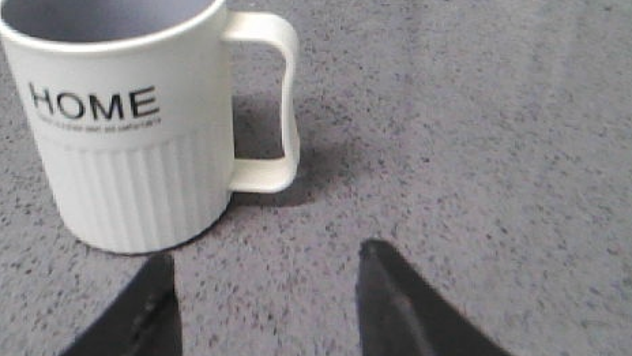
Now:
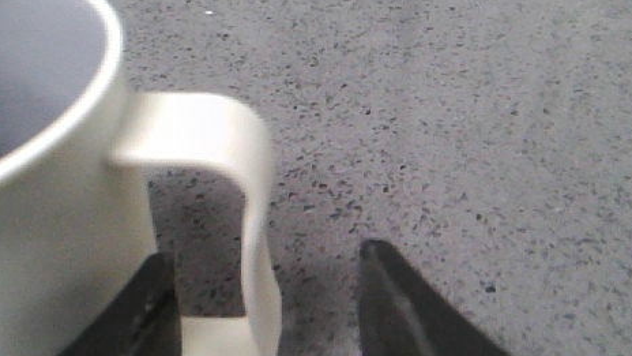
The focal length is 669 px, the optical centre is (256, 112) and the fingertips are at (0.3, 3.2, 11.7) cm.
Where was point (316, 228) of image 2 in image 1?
[322, 129]
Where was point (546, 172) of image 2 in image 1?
[473, 103]
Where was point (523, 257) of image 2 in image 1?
[449, 145]
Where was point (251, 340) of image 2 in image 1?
[282, 164]
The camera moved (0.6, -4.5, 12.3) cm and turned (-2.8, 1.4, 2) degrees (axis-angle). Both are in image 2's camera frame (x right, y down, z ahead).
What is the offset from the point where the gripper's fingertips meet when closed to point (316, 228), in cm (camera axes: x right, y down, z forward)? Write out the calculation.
In image 1: (322, 129)
Lens distortion: small
Without the rotation = (322, 129) rotated by (2.8, -1.4, -2) degrees = (306, 94)
Shift in y = 94 - 228 = -134 px
Pixels from centre = 94 - 112 = -18 px
Depth = (focal length * move down - pixels from centre * move ahead) / shift = (669 * (-4.5) - (-18) * 12.3) / (-134) = (-3010.5 - (-221.4)) / (-134) = -2789.1 / (-134) = 20.8 cm
Right of the camera = (x - centre x) * depth / focal length = (316 - 256) * 20.8 / 669 = 1.9 cm
Down from the camera = (y - centre y) * depth / focal length = (228 - 112) * 20.8 / 669 = 3.6 cm
From the fingertips = (right, down, depth) - fingertips = (1.9, 3.6, 20.8) - (0.3, 3.2, 11.7) = (1.6, 0.4, 9.1) cm
Between the fingers? no
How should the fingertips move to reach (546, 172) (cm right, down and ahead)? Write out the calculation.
In image 1: (473, 103)
Lens distortion: small
Without the rotation = (473, 103) rotated by (2.8, -1.4, -2) degrees = (454, 63)
Shift in y = 63 - 172 = -109 px
Pixels from centre = 63 - 112 = -49 px
Depth = (focal length * move down - pixels from centre * move ahead) / shift = (669 * (-4.5) - (-49) * 12.3) / (-109) = (-3010.5 - (-602.7)) / (-109) = -2407.8 / (-109) = 22.1 cm
Right of the camera = (x - centre x) * depth / focal length = (546 - 256) * 22.1 / 669 = 9.6 cm
Down from the camera = (y - centre y) * depth / focal length = (172 - 112) * 22.1 / 669 = 2.0 cm
From the fingertips = (right, down, depth) - fingertips = (9.6, 2.0, 22.1) - (0.3, 3.2, 11.7) = (9.3, -1.2, 10.4) cm
Between the fingers? no
